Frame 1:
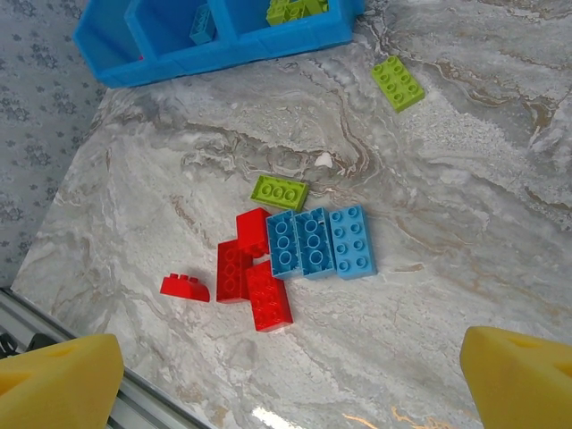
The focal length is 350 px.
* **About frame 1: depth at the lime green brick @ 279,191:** 38.8cm
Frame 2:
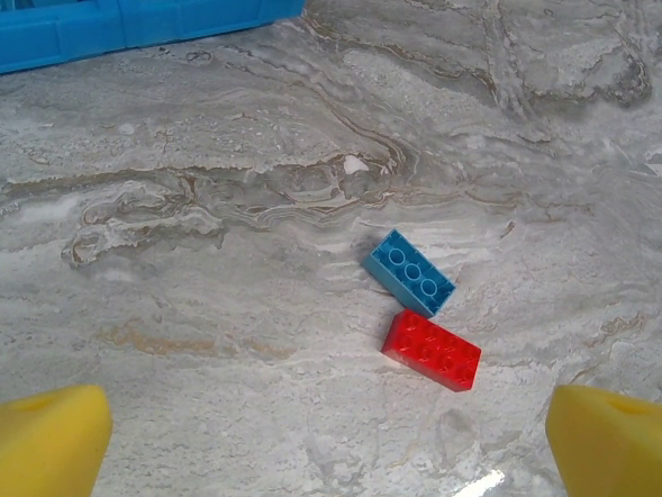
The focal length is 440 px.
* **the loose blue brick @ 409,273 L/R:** right
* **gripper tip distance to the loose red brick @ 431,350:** 22.6cm
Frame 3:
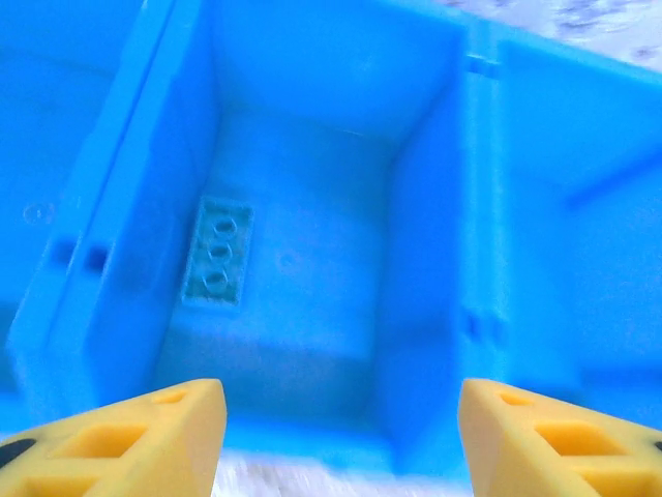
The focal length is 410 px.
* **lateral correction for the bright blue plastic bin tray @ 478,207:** right
